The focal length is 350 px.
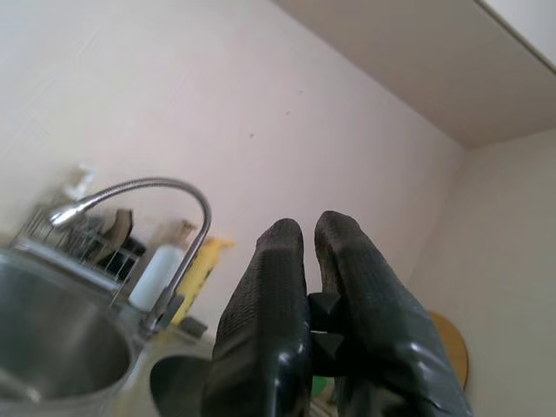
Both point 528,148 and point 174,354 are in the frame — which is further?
point 528,148

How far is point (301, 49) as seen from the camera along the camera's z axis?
2.841 ft

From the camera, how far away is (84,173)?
66.4 cm

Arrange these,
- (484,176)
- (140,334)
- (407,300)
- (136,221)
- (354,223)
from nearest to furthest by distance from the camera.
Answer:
(407,300) < (354,223) < (140,334) < (136,221) < (484,176)

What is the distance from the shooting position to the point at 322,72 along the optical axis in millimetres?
878

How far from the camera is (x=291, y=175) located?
2.756 ft

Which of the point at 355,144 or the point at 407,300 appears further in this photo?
the point at 355,144

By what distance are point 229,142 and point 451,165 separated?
619 millimetres

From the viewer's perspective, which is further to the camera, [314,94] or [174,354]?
[314,94]

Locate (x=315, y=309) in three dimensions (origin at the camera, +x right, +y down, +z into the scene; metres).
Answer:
(0.007, 0.020, 0.066)

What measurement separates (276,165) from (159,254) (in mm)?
330

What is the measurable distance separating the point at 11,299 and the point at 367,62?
0.868 m

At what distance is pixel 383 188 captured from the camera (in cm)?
90.8

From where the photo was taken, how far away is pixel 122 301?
0.656 meters

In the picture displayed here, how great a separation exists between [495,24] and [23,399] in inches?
38.56

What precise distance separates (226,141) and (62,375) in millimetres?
529

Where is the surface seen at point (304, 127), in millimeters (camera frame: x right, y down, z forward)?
(62, -188, 856)

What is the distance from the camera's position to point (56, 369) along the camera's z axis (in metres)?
0.524

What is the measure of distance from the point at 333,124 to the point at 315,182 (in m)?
0.155

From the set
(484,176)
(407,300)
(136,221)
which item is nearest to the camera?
(407,300)

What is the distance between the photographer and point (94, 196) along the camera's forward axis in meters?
0.493

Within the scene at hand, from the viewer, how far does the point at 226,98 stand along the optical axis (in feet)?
2.661

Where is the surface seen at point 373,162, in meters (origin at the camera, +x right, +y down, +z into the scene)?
(0.242, -0.107, 0.902)
